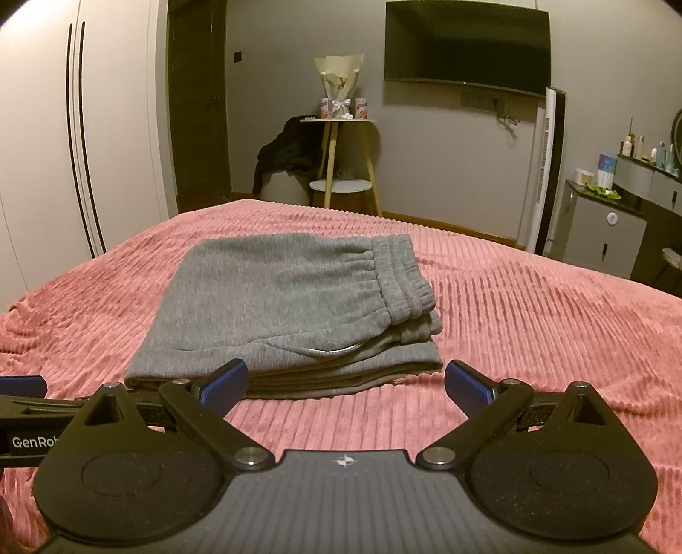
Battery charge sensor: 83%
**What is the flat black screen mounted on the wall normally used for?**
It is normally used for watching shows and films.

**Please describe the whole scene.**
This is a bedroom with a bed covered by a pink ribbed bedspread, and a folded grey piece of fabric or clothing lies on it. Behind the bed are a small round table with a wrapped bouquet, a wall-mounted television and a dark door. White wardrobe doors are on the left, and a grey dressing table with bottles is on the right.

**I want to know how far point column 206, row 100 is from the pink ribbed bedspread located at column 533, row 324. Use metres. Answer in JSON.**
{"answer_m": 2.85}

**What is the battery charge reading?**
83%

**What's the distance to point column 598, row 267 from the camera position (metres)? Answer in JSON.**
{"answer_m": 1.19}

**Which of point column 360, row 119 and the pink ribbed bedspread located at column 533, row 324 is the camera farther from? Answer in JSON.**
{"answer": "point column 360, row 119"}

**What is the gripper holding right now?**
The gripper isn't holding anything; its jaws are open and empty.

